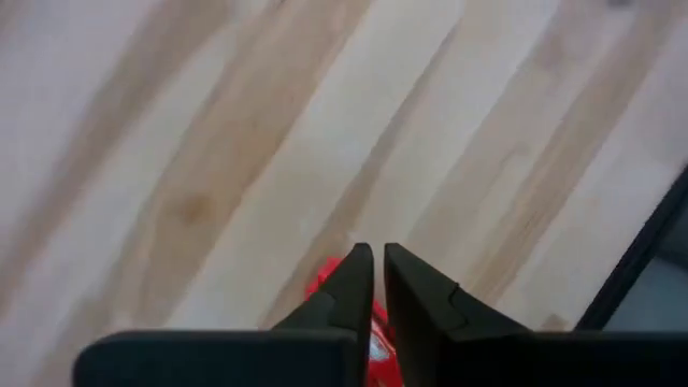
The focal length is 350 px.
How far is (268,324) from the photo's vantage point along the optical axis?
0.203 m

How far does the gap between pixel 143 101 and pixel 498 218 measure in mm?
209

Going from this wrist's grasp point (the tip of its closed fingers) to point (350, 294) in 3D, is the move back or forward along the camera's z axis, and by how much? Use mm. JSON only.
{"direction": "back", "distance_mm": 38}

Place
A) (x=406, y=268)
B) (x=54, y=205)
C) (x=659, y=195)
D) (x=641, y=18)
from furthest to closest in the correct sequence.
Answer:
(x=659, y=195) → (x=641, y=18) → (x=54, y=205) → (x=406, y=268)

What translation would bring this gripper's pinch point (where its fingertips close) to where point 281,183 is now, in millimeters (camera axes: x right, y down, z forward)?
(-46, -27, 81)

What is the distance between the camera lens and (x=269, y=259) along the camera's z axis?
196 millimetres

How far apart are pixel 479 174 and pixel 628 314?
156 millimetres

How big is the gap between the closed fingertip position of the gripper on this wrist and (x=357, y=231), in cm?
9.2

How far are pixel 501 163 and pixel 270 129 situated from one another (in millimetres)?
137

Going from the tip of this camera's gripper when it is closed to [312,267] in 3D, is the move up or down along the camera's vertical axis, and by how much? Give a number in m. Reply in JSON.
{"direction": "down", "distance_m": 0.021}

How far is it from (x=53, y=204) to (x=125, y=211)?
0.110ft

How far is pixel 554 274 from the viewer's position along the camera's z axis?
22.8 cm

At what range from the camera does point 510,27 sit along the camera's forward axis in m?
0.197

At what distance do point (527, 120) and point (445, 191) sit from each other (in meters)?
0.065

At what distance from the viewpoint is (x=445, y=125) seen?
20.0 centimetres

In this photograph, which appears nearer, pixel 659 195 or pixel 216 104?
pixel 216 104

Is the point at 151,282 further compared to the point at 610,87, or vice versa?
the point at 610,87

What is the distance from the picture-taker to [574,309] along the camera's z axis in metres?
0.235

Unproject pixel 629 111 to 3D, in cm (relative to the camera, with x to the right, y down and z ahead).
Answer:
(17.8, -5.4, 21.8)

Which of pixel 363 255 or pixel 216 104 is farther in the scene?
pixel 216 104

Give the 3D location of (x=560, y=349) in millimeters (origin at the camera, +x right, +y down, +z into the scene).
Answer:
(22, 16, 35)

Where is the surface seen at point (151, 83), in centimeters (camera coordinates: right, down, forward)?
(-9.8, -5.7, 17.2)

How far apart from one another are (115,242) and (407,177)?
0.531 feet

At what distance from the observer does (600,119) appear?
215 mm

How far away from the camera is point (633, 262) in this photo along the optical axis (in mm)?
236

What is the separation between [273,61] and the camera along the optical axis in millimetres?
180

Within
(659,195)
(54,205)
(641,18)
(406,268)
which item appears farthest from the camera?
(659,195)
